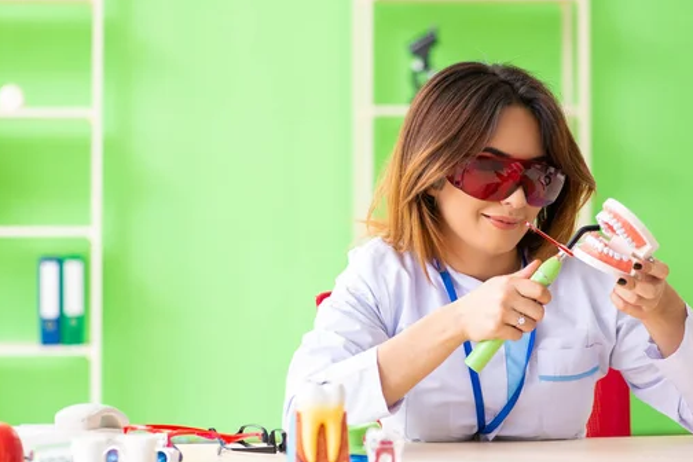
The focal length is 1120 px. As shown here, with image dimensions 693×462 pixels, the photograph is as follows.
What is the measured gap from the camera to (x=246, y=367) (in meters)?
3.96

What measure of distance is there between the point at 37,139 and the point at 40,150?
0.13 ft

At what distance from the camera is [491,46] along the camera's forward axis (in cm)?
403

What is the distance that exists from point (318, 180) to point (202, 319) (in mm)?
638

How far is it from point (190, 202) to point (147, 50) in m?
0.56

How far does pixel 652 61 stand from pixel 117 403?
227 cm

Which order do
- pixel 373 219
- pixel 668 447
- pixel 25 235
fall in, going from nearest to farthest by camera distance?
pixel 668 447
pixel 373 219
pixel 25 235

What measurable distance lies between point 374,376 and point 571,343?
0.41 meters

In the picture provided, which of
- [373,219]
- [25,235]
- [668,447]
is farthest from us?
[25,235]

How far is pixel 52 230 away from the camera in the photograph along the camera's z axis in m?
3.72

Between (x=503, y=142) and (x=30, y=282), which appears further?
(x=30, y=282)

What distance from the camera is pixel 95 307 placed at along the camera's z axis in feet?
12.1

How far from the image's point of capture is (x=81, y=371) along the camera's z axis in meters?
3.92

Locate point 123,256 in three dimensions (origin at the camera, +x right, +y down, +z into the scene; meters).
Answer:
(-0.78, 0.09, 3.93)

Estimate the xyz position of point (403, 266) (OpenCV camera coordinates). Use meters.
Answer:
(0.10, 0.06, 2.03)

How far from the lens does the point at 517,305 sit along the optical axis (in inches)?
64.2

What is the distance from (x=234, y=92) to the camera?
3.97 m

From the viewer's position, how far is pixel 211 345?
12.9ft

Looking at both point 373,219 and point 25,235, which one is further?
point 25,235

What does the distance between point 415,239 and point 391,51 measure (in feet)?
6.84

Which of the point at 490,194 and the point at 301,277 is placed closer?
the point at 490,194

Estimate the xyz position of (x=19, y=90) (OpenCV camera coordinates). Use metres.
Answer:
(-1.12, -0.48, 3.84)

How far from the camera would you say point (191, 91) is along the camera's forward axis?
395 cm
